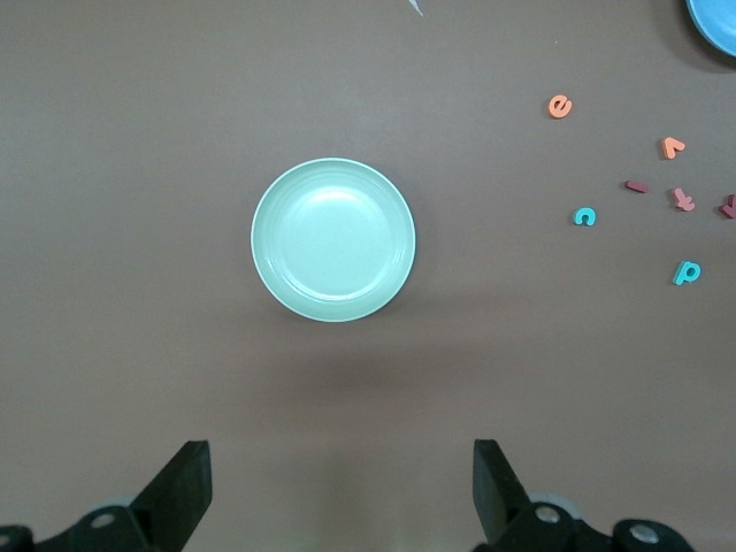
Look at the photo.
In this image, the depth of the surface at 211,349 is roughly 58.4 cm.
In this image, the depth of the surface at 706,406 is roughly 59.5 cm.
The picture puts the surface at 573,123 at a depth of 53.1 cm.
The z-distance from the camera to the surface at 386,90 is 52.5 cm.
